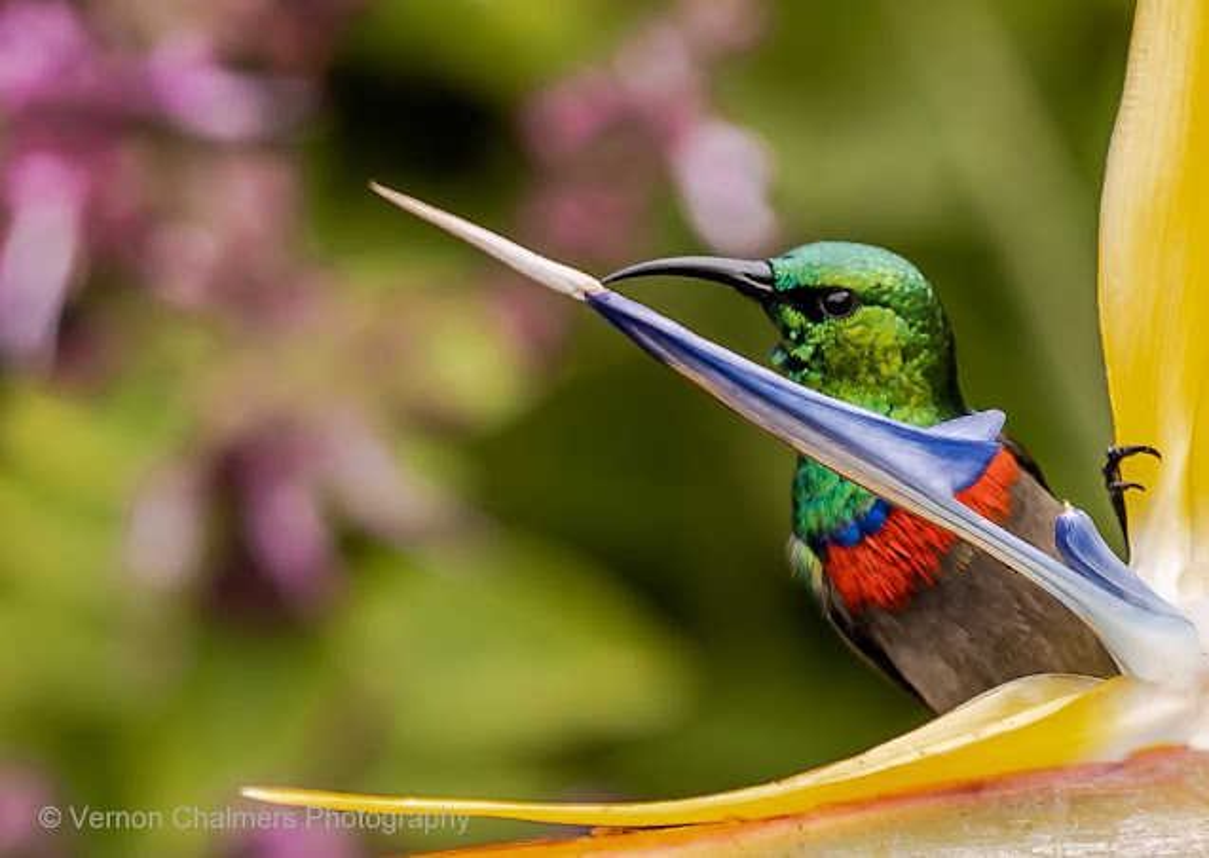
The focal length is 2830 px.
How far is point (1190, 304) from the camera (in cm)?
32.1
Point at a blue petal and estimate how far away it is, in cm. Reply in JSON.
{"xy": [917, 484], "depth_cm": 30.0}
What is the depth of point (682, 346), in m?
0.29
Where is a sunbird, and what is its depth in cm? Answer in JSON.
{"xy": [875, 538], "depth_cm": 35.8}
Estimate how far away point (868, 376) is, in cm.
34.5
